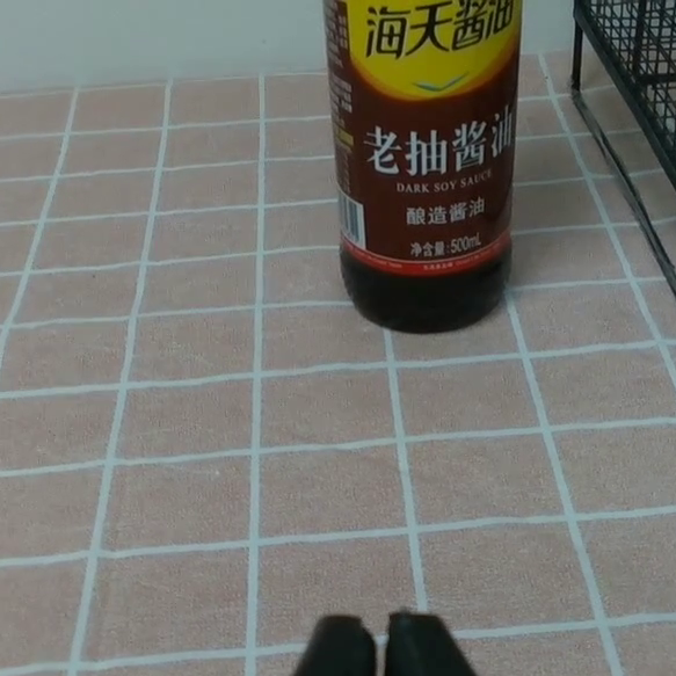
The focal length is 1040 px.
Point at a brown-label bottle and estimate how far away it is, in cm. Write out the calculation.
Pixel: (421, 174)
Endpoints: (335, 165), (514, 165)
Size in the image = 514 - 335 = 179 px
Physical size ≈ 6.3 cm
Distance from the camera = focal length · physical size / size in the image = 1040 · 6.3 / 179 = 36.6 cm
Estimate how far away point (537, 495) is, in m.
0.340
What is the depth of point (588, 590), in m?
0.310
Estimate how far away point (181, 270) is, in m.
0.443
